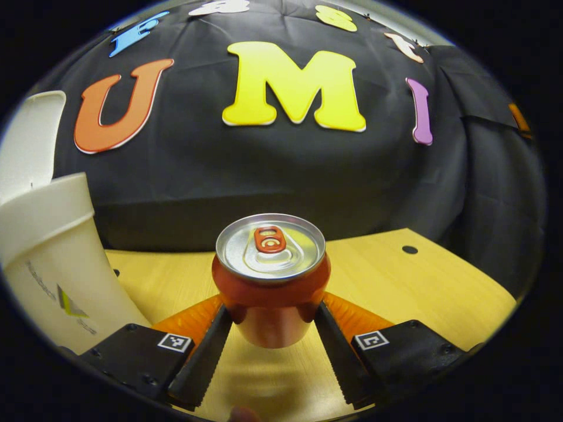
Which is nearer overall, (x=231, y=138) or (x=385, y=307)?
(x=385, y=307)

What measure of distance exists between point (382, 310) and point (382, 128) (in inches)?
19.85

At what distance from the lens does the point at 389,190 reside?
1.649 ft

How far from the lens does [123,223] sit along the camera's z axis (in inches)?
14.24

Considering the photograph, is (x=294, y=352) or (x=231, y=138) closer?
(x=294, y=352)

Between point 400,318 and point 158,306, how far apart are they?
0.464 metres

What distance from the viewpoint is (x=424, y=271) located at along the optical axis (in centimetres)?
37.2

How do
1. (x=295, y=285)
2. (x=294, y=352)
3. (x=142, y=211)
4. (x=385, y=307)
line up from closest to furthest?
(x=295, y=285), (x=294, y=352), (x=385, y=307), (x=142, y=211)

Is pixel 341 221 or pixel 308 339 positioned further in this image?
pixel 341 221

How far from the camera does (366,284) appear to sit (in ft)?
1.169

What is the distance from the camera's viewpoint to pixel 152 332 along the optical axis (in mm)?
58

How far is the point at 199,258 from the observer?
447 mm

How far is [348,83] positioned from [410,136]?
26.6cm

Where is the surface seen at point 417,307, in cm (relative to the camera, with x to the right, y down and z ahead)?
(28.4, 22.2, 26.0)

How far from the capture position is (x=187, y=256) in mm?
447

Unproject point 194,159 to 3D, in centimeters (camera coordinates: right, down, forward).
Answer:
(-18.8, -12.8, 36.3)

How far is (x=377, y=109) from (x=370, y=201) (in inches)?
12.29

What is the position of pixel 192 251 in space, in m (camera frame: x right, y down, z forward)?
(-0.244, 0.125, 0.459)

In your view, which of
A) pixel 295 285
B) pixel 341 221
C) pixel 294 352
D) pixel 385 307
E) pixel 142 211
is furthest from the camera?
pixel 341 221

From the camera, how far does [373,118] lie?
1.378ft

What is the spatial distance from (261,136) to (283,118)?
0.232 ft

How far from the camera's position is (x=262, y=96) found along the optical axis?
34.7 centimetres

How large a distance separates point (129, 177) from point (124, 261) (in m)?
0.272
